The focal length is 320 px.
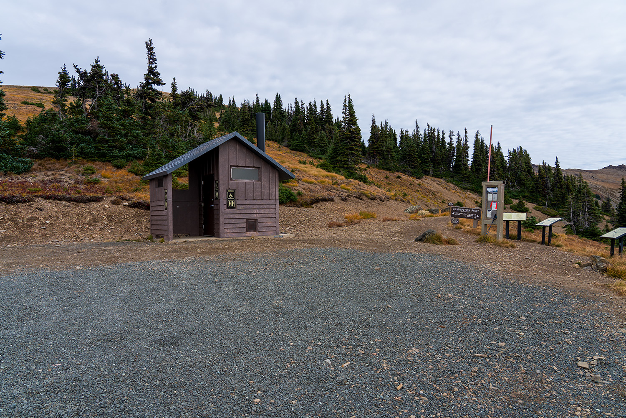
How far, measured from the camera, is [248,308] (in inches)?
200

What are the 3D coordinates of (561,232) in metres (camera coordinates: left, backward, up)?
(-27.77, -35.66, -2.59)

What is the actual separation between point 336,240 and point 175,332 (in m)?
8.92

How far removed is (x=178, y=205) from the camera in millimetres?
14336

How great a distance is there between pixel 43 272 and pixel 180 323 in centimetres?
505

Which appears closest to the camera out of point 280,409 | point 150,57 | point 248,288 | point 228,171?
point 280,409

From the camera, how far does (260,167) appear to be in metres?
13.8

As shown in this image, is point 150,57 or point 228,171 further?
point 150,57

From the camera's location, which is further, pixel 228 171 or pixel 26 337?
pixel 228 171

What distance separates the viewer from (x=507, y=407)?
2746 mm

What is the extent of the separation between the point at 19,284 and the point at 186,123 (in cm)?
4014

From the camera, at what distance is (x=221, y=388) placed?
9.78ft

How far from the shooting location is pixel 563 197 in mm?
70500

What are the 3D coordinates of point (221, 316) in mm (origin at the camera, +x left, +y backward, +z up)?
(1356, -4746, -1598)

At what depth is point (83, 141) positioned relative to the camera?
26.9 meters

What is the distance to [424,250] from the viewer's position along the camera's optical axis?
10.6 metres

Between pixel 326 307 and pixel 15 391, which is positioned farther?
pixel 326 307

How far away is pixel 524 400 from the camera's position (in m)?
2.85

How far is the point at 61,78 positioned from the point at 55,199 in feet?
106

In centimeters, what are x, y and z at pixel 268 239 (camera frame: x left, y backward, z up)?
(175, -1267, -122)

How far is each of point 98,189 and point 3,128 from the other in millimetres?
9651

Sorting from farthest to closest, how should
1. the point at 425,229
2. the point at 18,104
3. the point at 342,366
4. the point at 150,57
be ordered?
the point at 18,104, the point at 150,57, the point at 425,229, the point at 342,366

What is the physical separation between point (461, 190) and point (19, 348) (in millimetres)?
74710
